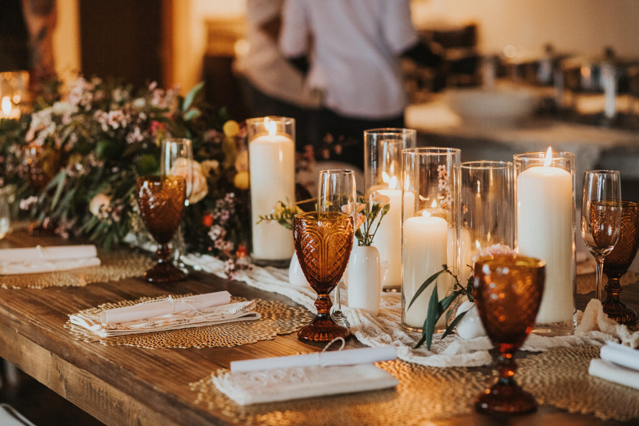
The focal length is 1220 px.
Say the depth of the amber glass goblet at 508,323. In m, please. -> That's 1.379 m.
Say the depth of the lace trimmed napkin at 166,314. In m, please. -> That's 1.707 m.
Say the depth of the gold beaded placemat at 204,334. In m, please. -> That's 1.659 m.
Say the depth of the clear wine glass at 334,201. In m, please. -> That's 1.649 m.
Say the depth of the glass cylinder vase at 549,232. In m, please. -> That's 1.600 m.
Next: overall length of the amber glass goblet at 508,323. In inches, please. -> It's 7.0 in long.
